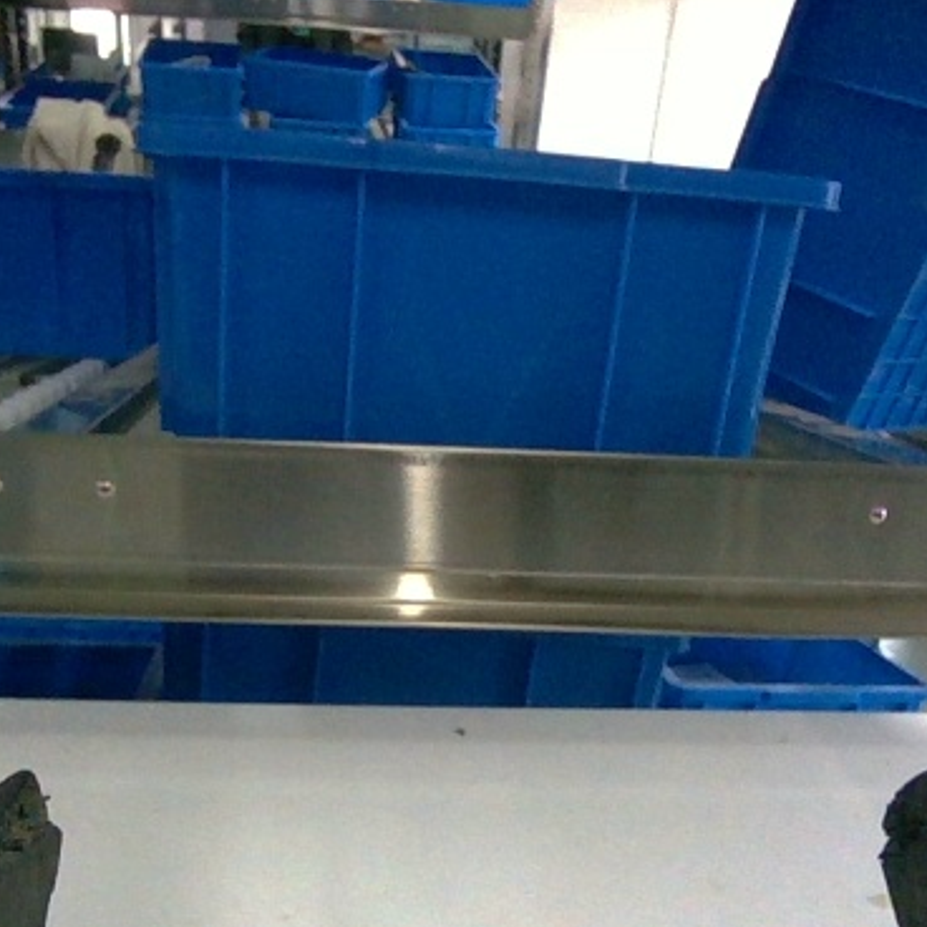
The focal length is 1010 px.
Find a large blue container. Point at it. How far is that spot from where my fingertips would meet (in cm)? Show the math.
Where the fingertips would meet: pixel (465, 799), depth ≈ 10.1 cm
Large blue container: pixel (366, 290), depth ≈ 50.9 cm
Forward = object depth - fingertip depth = 50.9 - 10.1 = 40.8 cm
Right of the fingertips ≈ -1.4 cm
Down from the fingertips ≈ -16.5 cm
Distance = sqrt(forward^2 + right^2 + down^2) = sqrt(40.8^2 + (-1.4)^2 + (-16.5)^2) = 44.0 cm
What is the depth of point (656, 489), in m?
0.523
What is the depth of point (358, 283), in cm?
50.6
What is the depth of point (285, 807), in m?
0.530
